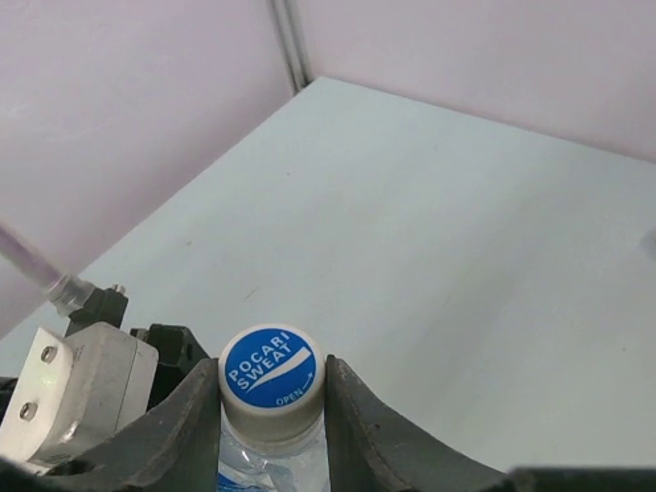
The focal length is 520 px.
- Is the blue label narrower than 1 cm or not?
- No.
- Which vertical direction in the frame gets the blue label over to the Pocari Sweat bottle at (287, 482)?
- Down.
